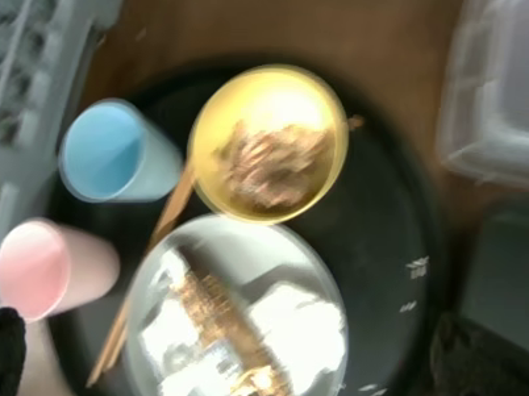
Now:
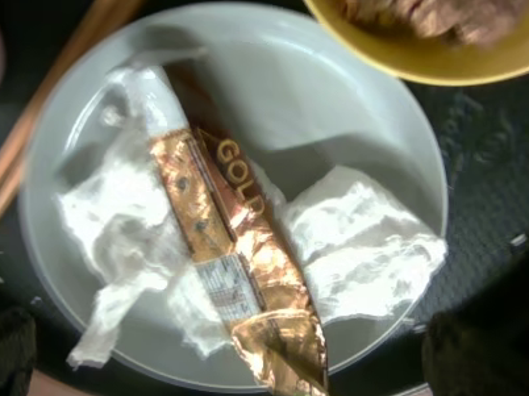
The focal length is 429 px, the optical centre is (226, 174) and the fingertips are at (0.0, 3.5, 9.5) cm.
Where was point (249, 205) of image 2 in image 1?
[223, 306]
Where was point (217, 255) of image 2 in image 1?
[216, 338]
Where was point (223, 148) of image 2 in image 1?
[207, 279]
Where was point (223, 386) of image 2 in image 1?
out of view
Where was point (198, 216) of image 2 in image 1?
[199, 315]
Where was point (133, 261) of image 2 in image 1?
[181, 365]
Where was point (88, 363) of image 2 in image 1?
out of view
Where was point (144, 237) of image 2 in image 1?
[187, 352]
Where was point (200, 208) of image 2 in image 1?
[201, 314]
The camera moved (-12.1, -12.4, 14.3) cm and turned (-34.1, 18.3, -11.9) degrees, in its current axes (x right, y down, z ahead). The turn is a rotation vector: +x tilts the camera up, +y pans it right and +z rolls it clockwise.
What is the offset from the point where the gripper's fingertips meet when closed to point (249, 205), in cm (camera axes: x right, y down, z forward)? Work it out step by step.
In image 1: (223, 306)
Lens distortion: small
Corrected for the turn = (223, 306) rotated by (34.1, -18.3, 11.9) degrees = (76, 23)
Disparity in y = 23 - 205 = -182 px
Pixels from centre = 23 - 174 = -151 px
Depth = (focal length * move down - pixels from centre * move ahead) / disparity = (429 * (-12.4) - (-151) * 14.3) / (-182) = (-5319.6 - (-2159.3)) / (-182) = -3160.3 / (-182) = 17.4 cm
Right of the camera = (x - centre x) * depth / focal length = (249 - 226) * 17.4 / 429 = 0.9 cm
Down from the camera = (y - centre y) * depth / focal length = (205 - 174) * 17.4 / 429 = 1.3 cm
Offset = (right, down, depth) - fingertips = (0.9, 1.3, 17.4) - (0.0, 3.5, 9.5) = (0.9, -2.2, 7.9) cm
If I closed now, would that point be between the fingertips? no
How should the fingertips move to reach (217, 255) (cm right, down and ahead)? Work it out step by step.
In image 1: (216, 338)
Lens distortion: small
Corrected for the turn = (216, 338) rotated by (34.1, -18.3, 11.9) degrees = (65, 54)
Disparity in y = 54 - 255 = -201 px
Pixels from centre = 54 - 174 = -120 px
Depth = (focal length * move down - pixels from centre * move ahead) / disparity = (429 * (-12.4) - (-120) * 14.3) / (-201) = (-5319.6 - (-1716)) / (-201) = -3603.6 / (-201) = 17.9 cm
Right of the camera = (x - centre x) * depth / focal length = (217 - 226) * 17.9 / 429 = -0.4 cm
Down from the camera = (y - centre y) * depth / focal length = (255 - 174) * 17.9 / 429 = 3.4 cm
Offset = (right, down, depth) - fingertips = (-0.4, 3.4, 17.9) - (0.0, 3.5, 9.5) = (-0.4, -0.1, 8.4) cm
If I closed now, would that point be between the fingertips? no
